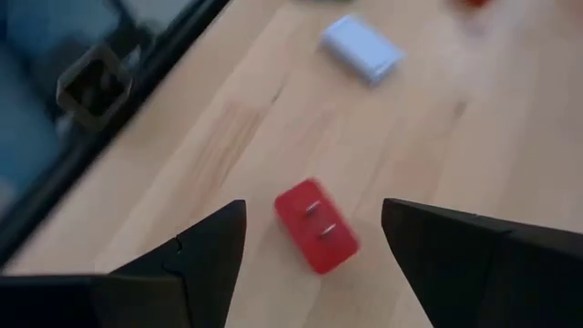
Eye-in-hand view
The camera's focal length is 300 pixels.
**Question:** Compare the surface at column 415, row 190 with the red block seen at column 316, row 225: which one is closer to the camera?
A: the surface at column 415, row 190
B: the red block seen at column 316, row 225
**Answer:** B

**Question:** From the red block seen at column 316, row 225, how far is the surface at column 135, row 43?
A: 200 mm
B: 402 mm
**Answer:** A

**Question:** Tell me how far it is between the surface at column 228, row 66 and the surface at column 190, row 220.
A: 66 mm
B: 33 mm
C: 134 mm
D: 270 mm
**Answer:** C

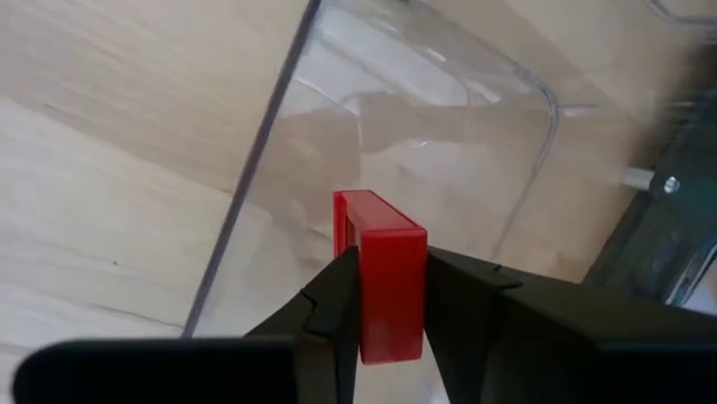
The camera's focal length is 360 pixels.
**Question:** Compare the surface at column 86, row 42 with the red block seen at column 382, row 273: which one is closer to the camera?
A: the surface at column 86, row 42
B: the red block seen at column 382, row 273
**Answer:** B

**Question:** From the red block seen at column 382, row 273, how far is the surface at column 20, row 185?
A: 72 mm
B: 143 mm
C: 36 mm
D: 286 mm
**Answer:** B

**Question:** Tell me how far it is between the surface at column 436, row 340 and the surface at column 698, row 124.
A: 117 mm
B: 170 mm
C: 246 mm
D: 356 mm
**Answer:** C

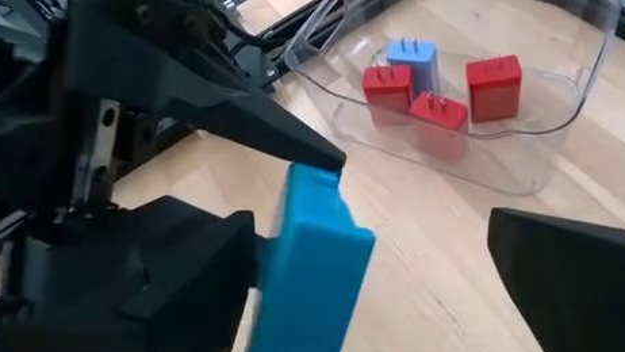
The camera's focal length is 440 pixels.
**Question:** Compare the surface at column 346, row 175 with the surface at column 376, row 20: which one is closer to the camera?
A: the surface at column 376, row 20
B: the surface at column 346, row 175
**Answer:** B

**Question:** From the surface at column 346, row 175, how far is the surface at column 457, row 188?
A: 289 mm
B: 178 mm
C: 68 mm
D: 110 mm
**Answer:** D

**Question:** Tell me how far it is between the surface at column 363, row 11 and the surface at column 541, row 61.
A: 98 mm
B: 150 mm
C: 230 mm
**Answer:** C

